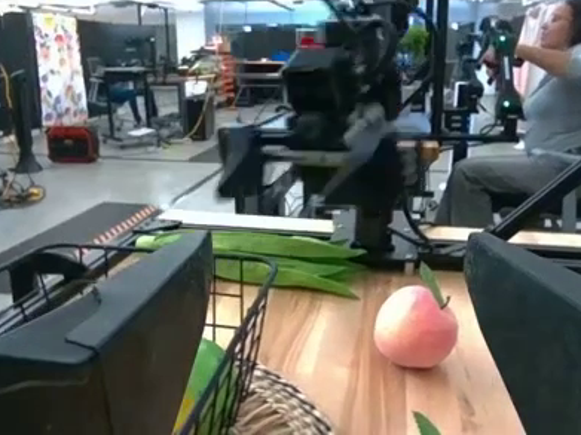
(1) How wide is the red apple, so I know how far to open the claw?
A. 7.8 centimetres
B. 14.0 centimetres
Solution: A
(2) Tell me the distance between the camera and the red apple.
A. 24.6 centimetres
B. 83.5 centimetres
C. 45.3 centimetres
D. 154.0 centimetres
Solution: C
